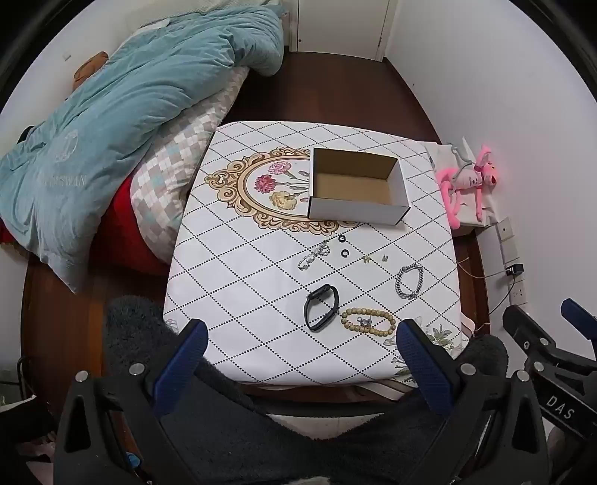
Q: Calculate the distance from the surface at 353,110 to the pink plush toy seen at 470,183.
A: About 882 mm.
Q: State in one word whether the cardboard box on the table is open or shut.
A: Open
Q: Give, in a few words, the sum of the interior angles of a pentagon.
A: 540 degrees
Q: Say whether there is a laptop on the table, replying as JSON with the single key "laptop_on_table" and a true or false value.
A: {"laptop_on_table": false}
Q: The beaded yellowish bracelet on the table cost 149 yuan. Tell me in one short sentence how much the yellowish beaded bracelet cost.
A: The yellowish beaded bracelet cost 149 yuan.
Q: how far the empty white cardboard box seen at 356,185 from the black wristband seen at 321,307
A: It comes to 259 mm.
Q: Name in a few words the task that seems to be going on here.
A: Putting jewelry into a box
